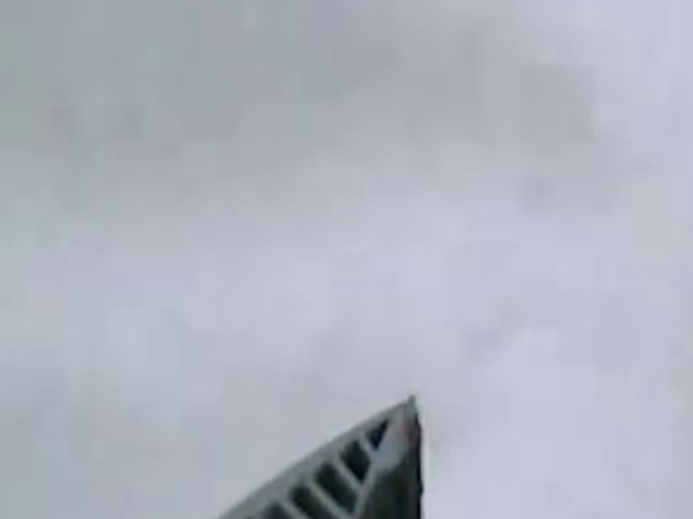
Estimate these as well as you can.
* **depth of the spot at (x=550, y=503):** 6.6 inches
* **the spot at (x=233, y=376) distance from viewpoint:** 6.5 inches
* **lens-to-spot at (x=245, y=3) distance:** 6.4 inches
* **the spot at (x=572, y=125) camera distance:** 6.4 inches
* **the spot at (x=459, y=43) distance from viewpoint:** 6.4 inches
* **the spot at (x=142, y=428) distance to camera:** 6.6 inches
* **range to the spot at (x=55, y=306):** 6.5 inches
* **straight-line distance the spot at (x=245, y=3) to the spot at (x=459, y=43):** 1.3 inches
